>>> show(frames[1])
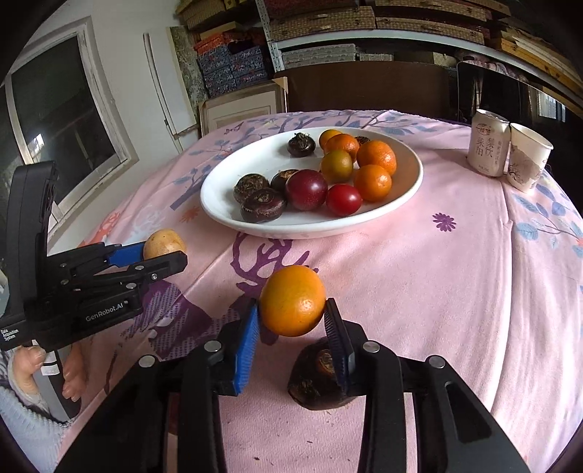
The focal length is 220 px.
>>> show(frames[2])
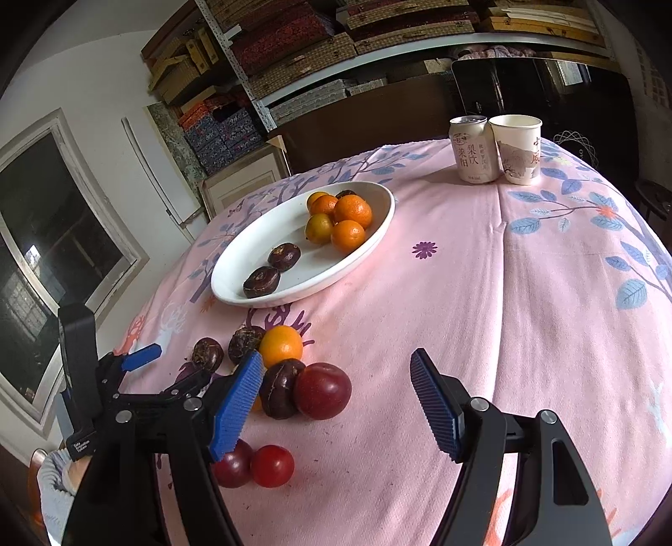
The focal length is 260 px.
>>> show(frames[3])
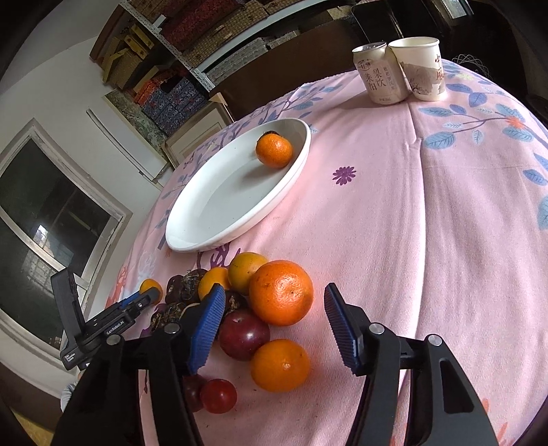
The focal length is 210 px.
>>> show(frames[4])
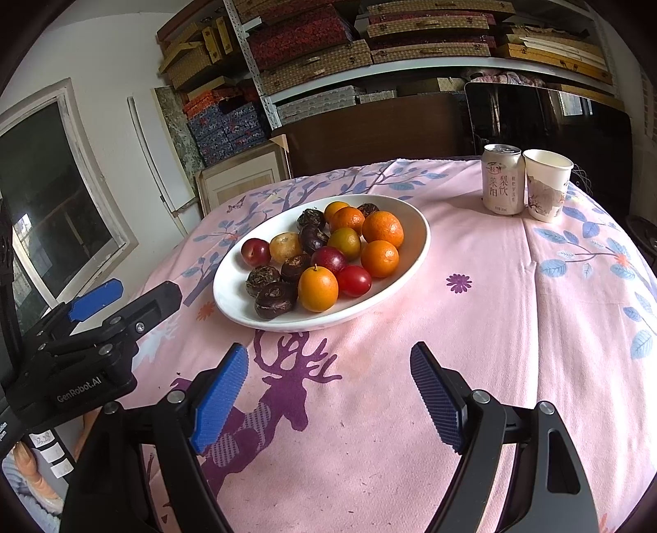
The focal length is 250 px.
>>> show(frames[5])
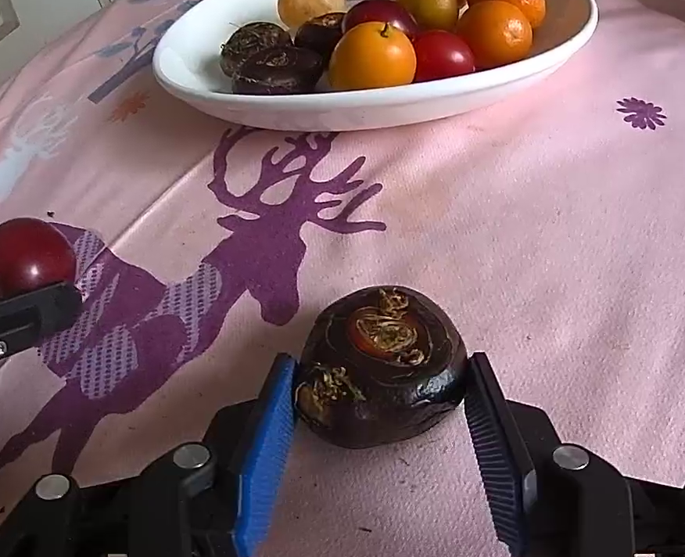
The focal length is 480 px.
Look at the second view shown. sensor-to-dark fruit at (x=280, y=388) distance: 160 mm
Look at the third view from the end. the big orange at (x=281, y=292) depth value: 127 mm
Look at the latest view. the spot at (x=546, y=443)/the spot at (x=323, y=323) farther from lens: The spot at (x=323, y=323)
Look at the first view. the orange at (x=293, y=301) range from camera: 108 mm
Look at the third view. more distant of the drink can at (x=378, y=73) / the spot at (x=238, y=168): The spot at (x=238, y=168)
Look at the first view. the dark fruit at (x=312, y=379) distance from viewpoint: 101 mm
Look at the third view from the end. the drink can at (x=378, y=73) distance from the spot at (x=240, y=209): 263 mm
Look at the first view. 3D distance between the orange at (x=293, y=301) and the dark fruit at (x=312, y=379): 43 mm
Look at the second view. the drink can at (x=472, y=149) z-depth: 267 mm
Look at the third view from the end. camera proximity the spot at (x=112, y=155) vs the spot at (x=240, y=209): The spot at (x=240, y=209)
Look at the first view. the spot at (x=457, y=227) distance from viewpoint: 172 mm
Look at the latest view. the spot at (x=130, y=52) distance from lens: 353 mm
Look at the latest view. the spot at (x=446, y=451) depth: 122 mm
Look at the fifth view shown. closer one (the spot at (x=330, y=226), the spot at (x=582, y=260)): The spot at (x=582, y=260)
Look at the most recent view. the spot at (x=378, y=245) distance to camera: 171 mm
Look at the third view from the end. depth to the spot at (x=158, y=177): 1379 mm
